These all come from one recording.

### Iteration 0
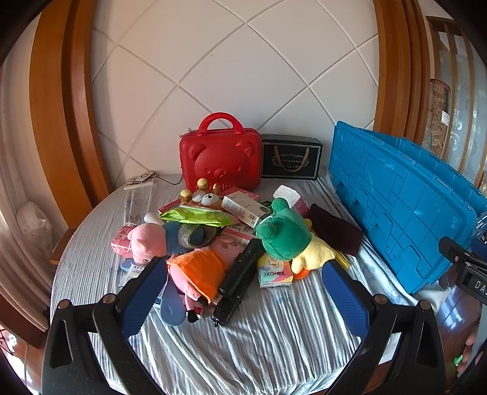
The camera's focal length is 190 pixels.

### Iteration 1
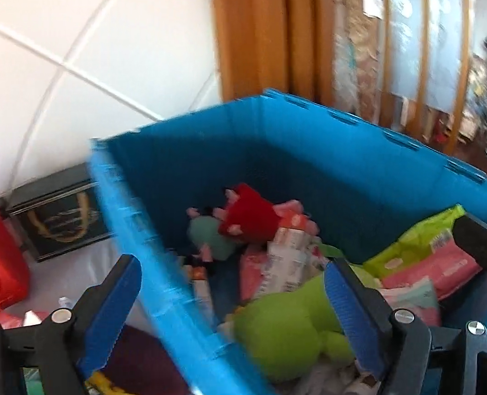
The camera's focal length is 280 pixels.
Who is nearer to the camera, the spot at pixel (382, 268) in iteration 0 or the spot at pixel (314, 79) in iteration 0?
Looks like the spot at pixel (382, 268) in iteration 0.

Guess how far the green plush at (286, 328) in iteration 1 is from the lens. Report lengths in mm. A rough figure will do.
290 mm or so.

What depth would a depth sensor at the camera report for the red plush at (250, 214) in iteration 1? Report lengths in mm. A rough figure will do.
It's 498 mm away.

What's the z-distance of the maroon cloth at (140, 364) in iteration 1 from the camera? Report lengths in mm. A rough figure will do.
About 356 mm from the camera.

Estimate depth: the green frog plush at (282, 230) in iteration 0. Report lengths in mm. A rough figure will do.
About 373 mm from the camera.

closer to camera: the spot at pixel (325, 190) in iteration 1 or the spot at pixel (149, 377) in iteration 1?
The spot at pixel (149, 377) in iteration 1 is closer.

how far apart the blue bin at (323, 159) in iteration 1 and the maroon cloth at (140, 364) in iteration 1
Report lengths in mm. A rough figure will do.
It's about 478 mm.

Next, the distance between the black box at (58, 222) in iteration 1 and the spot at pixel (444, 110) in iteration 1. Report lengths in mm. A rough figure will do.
It's about 1575 mm.

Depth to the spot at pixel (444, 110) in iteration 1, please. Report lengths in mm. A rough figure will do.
Close to 1053 mm.

